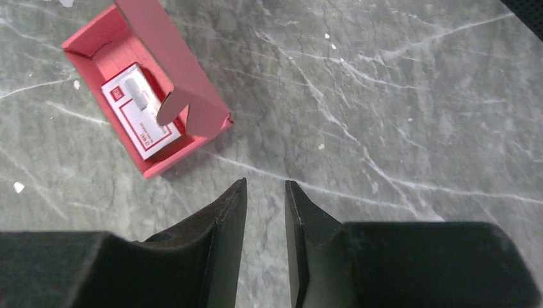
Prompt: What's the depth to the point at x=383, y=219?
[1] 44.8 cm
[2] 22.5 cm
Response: [2] 22.5 cm

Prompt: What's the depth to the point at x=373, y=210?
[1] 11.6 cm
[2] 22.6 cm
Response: [2] 22.6 cm

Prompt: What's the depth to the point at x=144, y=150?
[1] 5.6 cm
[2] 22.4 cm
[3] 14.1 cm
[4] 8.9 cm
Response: [2] 22.4 cm

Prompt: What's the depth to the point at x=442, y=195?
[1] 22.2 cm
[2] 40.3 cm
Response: [1] 22.2 cm

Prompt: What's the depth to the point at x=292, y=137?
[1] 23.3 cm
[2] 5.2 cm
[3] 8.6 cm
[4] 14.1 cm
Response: [1] 23.3 cm

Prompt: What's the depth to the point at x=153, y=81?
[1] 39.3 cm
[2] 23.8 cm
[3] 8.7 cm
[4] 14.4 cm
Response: [2] 23.8 cm

